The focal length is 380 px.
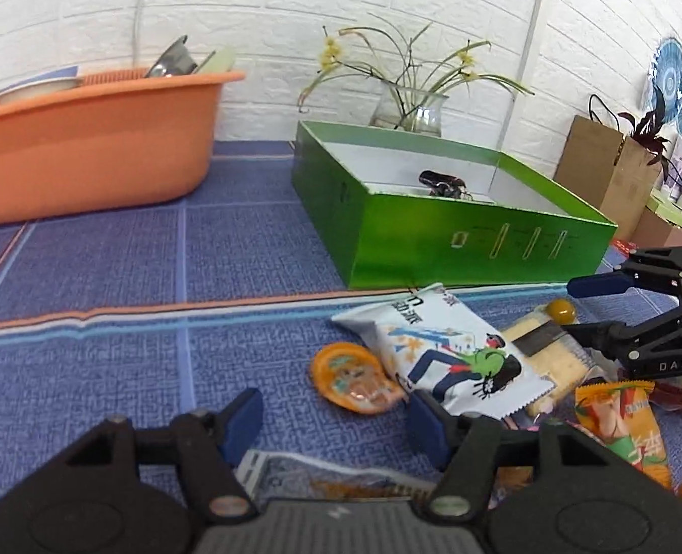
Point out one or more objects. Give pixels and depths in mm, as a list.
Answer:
- round orange packet [356, 378]: 176 mm
- yellow jelly cup [561, 308]: 247 mm
- green box [431, 232]: 240 mm
- cracker pack [547, 353]: 202 mm
- orange basin [88, 141]: 235 mm
- white cartoon bag [441, 353]: 170 mm

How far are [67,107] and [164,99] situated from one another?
0.080 metres

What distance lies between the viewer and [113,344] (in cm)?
17.3

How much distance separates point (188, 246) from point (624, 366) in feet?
1.021

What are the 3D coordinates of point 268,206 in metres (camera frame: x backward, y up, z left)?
(-0.339, 0.065, 0.067)

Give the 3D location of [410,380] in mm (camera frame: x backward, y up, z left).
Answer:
(-162, -46, -31)

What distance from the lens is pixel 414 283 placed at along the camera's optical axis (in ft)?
0.860

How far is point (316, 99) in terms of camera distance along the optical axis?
1.767ft

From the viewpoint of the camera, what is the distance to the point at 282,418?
0.159m

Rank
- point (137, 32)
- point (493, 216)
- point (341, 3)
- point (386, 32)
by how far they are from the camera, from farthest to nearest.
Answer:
point (386, 32) > point (341, 3) > point (137, 32) > point (493, 216)

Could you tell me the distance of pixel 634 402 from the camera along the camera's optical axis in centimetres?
15.8

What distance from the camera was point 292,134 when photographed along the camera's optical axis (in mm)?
559

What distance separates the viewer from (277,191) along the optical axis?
0.373m

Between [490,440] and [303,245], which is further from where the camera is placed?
[303,245]

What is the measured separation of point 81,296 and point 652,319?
36.7cm

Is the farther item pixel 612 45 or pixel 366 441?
pixel 612 45

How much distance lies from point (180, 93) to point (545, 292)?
1.125ft

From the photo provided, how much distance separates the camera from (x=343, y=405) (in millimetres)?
163
